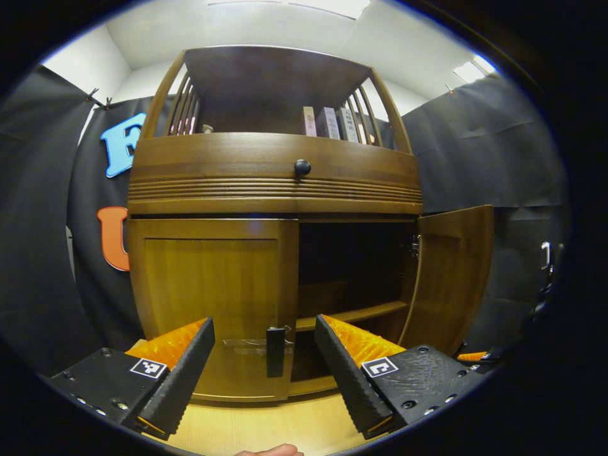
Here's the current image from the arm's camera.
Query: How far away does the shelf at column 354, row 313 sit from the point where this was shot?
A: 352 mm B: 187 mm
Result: A
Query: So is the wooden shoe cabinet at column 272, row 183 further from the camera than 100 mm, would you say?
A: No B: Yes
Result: B
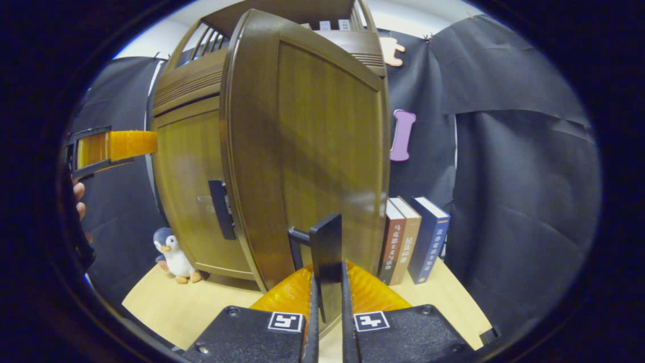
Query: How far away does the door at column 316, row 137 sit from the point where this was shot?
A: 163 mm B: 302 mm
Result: A
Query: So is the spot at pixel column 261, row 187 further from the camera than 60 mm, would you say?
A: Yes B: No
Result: A
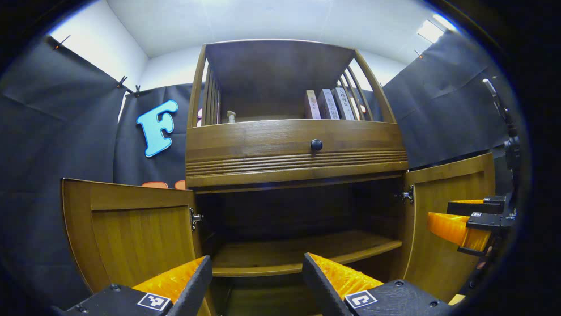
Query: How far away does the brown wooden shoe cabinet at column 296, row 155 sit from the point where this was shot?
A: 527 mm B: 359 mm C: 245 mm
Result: B
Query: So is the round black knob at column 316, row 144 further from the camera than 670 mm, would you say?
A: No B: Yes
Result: A
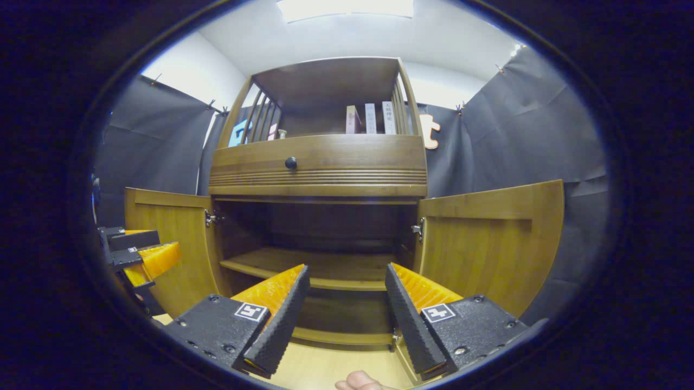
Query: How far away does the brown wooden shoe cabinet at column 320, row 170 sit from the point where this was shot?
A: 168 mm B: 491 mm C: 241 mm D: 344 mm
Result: D
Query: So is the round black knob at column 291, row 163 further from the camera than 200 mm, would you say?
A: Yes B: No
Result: A
